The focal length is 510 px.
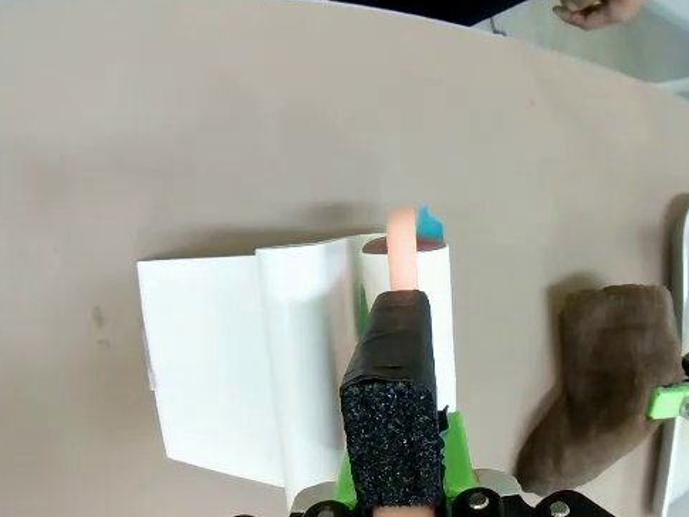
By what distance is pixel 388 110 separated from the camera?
0.954 feet

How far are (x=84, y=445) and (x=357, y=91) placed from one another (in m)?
0.239

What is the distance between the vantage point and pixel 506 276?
0.330m

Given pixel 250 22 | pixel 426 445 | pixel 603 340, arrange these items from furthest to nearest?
1. pixel 603 340
2. pixel 250 22
3. pixel 426 445

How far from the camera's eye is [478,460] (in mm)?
325

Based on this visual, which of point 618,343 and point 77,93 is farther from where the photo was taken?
point 618,343

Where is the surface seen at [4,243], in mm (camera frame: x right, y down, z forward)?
(-163, -12, 211)

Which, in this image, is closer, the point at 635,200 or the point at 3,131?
the point at 3,131

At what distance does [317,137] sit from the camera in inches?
10.79

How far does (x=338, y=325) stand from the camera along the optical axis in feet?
0.602

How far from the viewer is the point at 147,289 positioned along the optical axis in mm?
235

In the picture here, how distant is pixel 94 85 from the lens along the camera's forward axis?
226 mm

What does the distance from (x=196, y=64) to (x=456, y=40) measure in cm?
16.5

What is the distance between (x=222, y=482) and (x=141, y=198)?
15.5 cm

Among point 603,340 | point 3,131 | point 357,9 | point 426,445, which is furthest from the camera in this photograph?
point 603,340

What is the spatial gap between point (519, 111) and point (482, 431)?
222 mm

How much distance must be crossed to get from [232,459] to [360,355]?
0.135m

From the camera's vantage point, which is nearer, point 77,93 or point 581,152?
point 77,93

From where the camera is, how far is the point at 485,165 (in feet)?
1.049

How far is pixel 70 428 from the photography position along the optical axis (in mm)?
223

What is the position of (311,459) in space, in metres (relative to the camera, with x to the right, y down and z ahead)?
(-0.013, 0.073, 0.178)

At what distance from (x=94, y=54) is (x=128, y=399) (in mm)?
173

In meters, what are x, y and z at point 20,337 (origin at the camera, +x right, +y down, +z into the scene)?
(-0.158, 0.033, 0.214)
